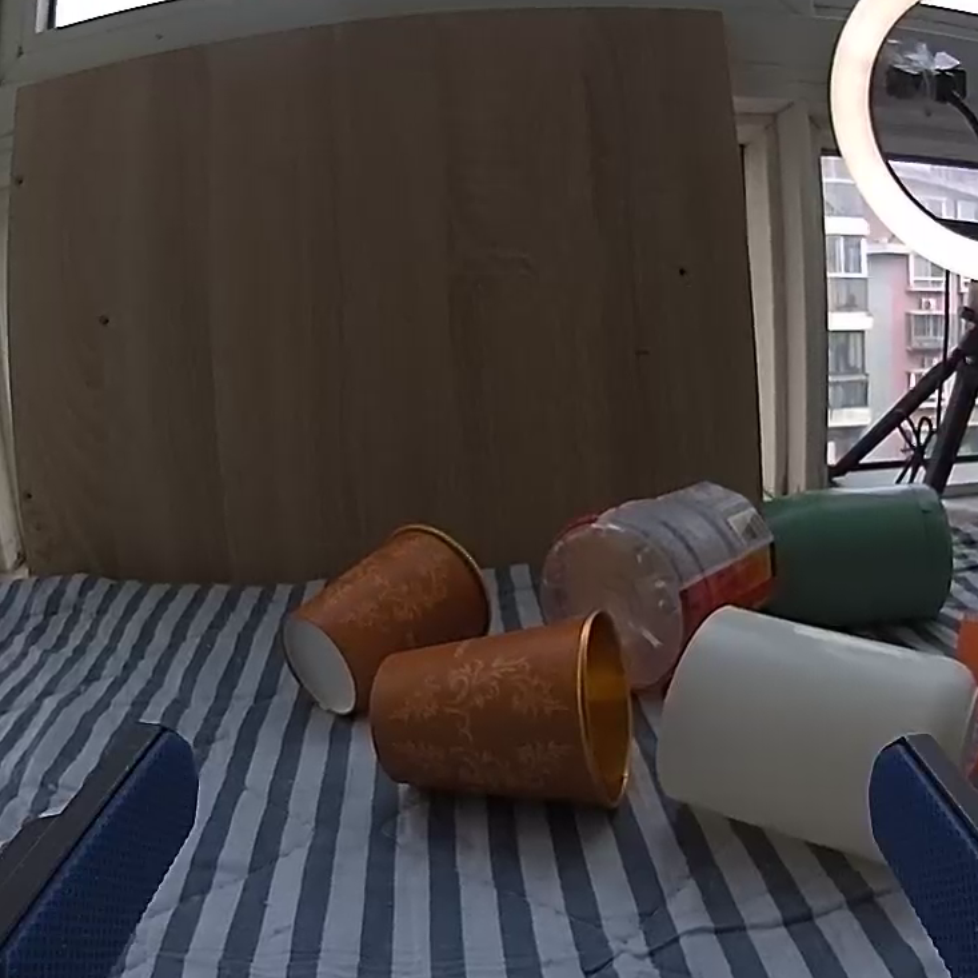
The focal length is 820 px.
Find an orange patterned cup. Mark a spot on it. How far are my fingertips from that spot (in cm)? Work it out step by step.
Where the fingertips would meet: pixel (534, 703), depth ≈ 13.1 cm
Orange patterned cup: pixel (527, 713), depth ≈ 26.9 cm
Forward = object depth − fingertip depth = 26.9 − 13.1 = 13.8 cm
Right of the fingertips ≈ -0.2 cm
Down from the fingertips ≈ 4.0 cm
Straight-line distance = √(forward² + right² + down²) = √(13.8² + (-0.2)² + 4.0²) = 14.4 cm
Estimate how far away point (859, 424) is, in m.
0.70
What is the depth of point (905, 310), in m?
0.68
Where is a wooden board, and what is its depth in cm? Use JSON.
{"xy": [334, 286], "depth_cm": 53.8}
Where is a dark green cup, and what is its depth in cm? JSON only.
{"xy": [861, 557], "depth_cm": 41.0}
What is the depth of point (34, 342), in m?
0.53
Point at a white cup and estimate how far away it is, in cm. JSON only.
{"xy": [779, 719], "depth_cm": 24.3}
